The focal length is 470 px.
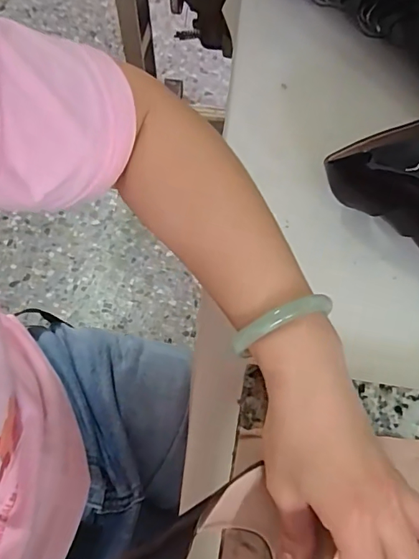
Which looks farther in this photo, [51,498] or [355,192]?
[355,192]

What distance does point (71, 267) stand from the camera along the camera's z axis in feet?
4.036

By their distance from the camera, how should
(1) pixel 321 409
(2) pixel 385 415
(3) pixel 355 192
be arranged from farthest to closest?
(3) pixel 355 192, (2) pixel 385 415, (1) pixel 321 409

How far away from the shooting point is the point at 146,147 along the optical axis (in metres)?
0.306

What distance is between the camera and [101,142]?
0.272m

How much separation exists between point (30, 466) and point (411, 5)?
525 millimetres

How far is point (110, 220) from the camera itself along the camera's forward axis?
1300 millimetres

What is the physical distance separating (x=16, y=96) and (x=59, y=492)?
26.1 centimetres

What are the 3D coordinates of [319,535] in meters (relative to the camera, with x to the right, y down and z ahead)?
(0.064, 0.149, 0.258)

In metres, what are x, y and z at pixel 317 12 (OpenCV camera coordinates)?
(0.130, -0.311, 0.563)

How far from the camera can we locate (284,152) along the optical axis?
471 mm

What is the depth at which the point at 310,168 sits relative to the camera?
1.469 ft

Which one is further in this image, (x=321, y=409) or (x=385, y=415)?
(x=385, y=415)

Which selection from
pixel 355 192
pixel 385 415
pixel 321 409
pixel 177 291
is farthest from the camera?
pixel 177 291

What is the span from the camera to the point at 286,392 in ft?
0.820

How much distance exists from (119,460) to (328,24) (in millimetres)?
525

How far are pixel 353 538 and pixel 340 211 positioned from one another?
269 millimetres

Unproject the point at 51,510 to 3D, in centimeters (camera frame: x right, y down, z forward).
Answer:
(-11.0, 16.5, 32.4)

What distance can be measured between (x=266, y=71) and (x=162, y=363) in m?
0.341

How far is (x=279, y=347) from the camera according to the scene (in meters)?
0.256

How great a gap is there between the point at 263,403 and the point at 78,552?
18.1 cm

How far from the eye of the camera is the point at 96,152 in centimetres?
27.4
